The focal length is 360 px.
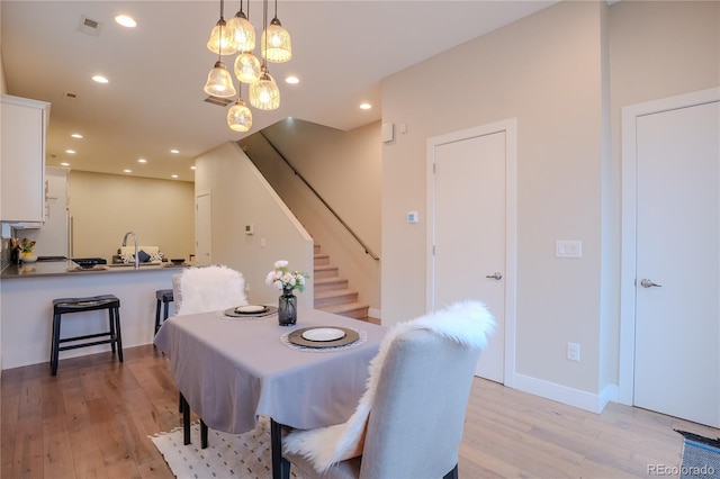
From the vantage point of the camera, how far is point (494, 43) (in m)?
2.93

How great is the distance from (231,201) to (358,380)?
5.51 metres

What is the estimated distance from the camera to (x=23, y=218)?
2.90m

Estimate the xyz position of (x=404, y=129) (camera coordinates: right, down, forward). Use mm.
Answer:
(439, -1083, 3564)

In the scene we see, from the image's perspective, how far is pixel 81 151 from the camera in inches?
270

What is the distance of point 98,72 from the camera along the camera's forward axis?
3570 mm

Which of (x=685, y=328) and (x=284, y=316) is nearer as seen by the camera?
(x=284, y=316)

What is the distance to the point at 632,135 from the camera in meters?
2.54

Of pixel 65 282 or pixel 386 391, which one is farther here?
pixel 65 282

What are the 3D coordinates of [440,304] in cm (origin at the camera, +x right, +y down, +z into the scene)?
(73, 59, 327)

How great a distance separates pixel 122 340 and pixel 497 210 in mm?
4058

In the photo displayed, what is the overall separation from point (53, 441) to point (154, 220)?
29.5 feet

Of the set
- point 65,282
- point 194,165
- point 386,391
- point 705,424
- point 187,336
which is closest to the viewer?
point 386,391

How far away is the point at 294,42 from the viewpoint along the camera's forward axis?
3.05m

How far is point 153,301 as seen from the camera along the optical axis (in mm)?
4176

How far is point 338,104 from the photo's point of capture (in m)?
4.45

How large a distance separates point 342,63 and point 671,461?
3.72m

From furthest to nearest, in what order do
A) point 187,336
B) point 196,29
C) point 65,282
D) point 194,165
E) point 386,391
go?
point 194,165 > point 65,282 > point 196,29 > point 187,336 > point 386,391

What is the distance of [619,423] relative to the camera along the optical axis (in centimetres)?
231

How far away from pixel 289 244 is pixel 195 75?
2274 millimetres

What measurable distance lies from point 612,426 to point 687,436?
0.38 meters

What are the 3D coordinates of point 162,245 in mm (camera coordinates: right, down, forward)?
(-5556, 174, 10164)
